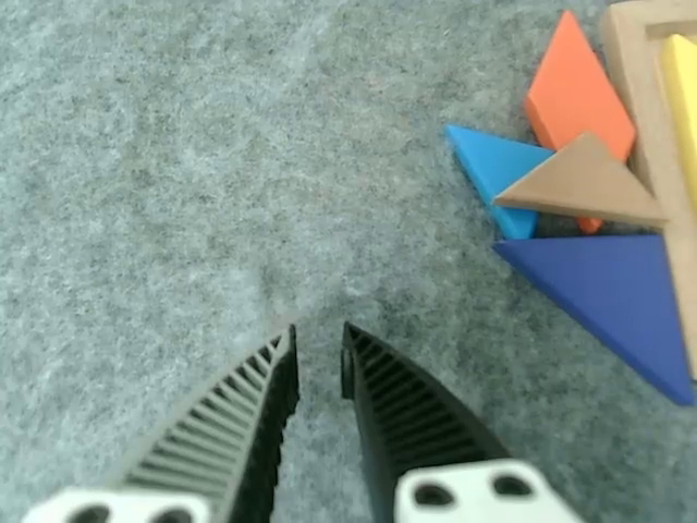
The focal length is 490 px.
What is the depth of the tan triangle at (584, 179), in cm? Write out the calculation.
Actual size ≈ 2.7 cm
Opposite edges: (579, 216), (591, 132)
Size in the image = sqrt((591 - 579)^2 + (216 - 132)^2) = 85 px
Distance from the camera = focal length * actual size / size in the image = 490 * 2.7 / 85 = 15.6 cm
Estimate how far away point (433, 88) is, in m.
0.167
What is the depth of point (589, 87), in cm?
16.0
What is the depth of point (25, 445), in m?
0.147
